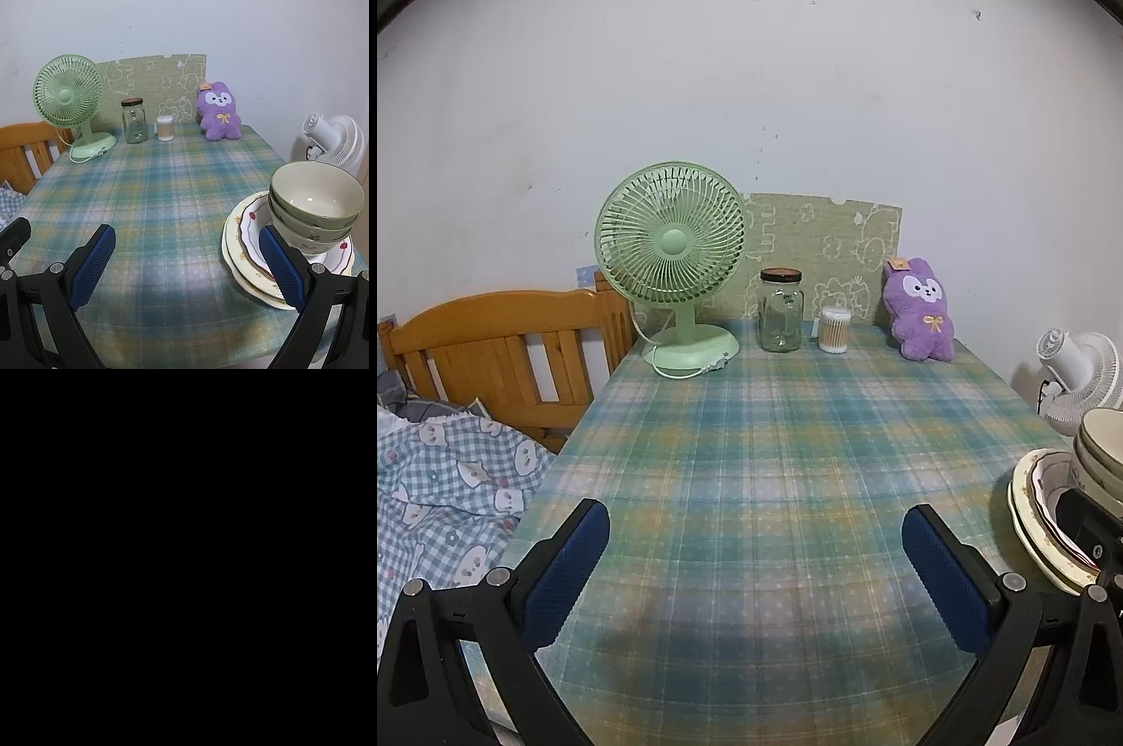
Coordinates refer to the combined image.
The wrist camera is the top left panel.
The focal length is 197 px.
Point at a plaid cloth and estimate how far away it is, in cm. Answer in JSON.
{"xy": [156, 194], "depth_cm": 40.2}
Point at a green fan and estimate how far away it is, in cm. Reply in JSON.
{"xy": [70, 104], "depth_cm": 43.2}
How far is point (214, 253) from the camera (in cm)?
27.4
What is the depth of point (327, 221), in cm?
14.5
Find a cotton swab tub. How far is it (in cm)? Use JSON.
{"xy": [165, 127], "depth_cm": 60.8}
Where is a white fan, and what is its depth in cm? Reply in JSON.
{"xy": [335, 140], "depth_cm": 60.4}
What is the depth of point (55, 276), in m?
0.061
